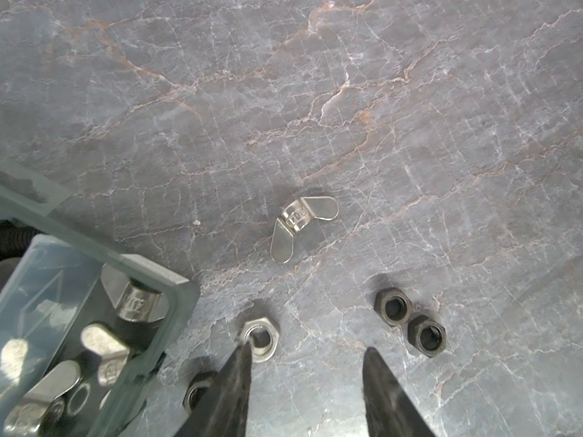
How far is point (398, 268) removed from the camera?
0.177 meters

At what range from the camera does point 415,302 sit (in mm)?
175

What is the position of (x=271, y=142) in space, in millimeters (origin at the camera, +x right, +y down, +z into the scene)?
(-14, -52, 187)

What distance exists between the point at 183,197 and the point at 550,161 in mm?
281

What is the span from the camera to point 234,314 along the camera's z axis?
0.565 ft

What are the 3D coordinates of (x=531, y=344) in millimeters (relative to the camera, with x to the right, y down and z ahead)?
(170, 84, 172)

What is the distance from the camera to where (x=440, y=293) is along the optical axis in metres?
0.175

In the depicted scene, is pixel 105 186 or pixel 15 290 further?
pixel 105 186

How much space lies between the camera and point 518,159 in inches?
7.42

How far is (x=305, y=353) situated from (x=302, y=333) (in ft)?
0.039

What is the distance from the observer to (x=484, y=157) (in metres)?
0.188

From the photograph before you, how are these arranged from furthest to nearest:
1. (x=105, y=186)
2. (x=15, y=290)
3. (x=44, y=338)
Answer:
(x=105, y=186) > (x=44, y=338) > (x=15, y=290)

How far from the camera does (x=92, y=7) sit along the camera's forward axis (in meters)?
0.197

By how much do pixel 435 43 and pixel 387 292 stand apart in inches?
7.52

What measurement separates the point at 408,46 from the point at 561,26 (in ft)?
0.469

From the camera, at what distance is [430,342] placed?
16.3 cm
